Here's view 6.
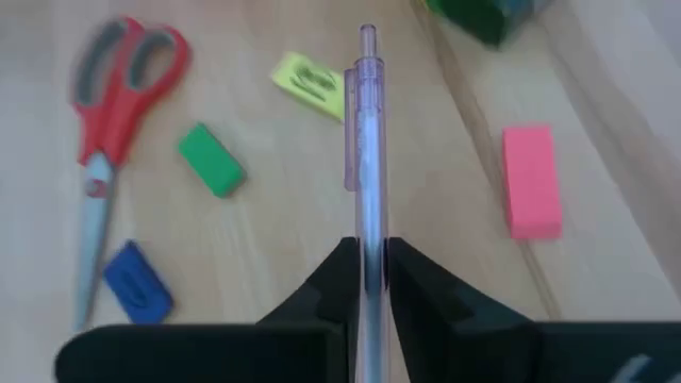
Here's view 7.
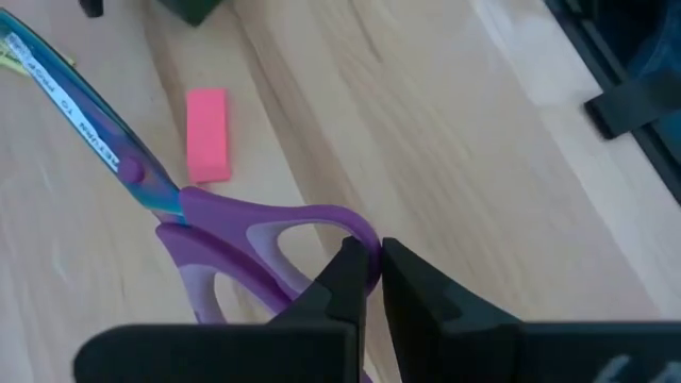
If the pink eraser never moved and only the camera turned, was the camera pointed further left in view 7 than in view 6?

no

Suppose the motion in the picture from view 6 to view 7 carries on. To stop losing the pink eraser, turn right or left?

left

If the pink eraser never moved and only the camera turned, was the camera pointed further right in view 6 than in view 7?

no

